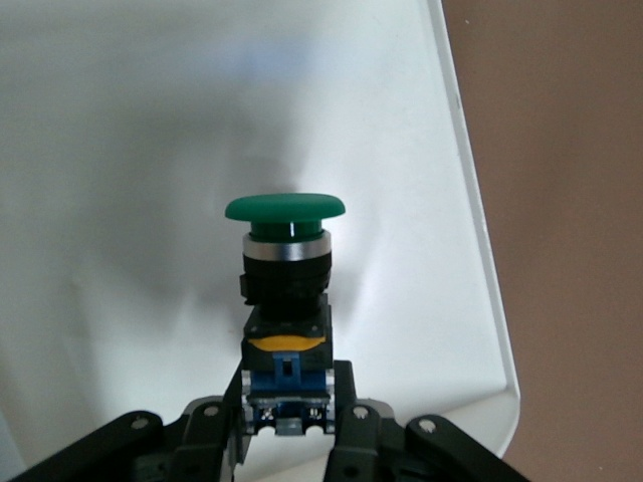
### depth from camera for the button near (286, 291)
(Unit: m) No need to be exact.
~0.12 m

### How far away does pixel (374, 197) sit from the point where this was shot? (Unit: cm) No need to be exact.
~20 cm

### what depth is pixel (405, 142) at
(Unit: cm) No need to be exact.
~20 cm

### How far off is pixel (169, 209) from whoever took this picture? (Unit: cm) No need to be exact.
~18 cm

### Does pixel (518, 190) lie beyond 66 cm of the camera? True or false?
false

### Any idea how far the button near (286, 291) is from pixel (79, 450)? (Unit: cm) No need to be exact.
~7 cm

